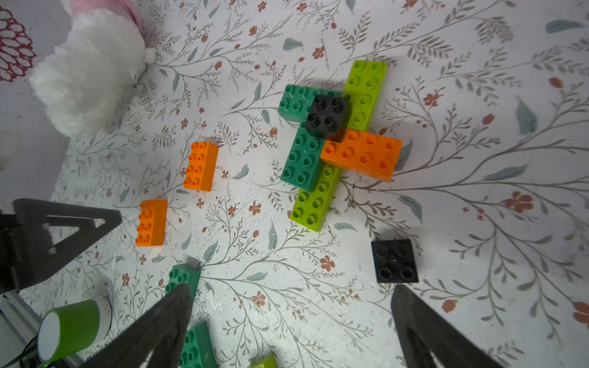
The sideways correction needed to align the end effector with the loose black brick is 3.3 inches to the right.
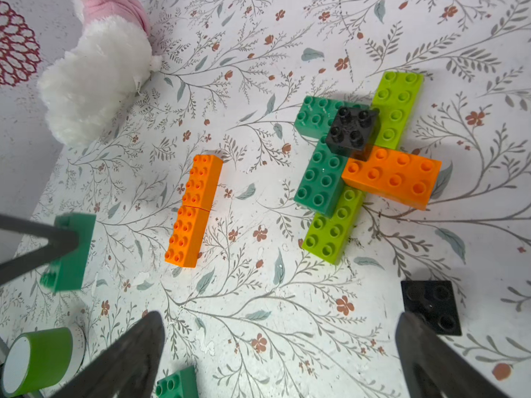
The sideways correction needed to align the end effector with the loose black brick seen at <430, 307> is 4.0 inches to the right.
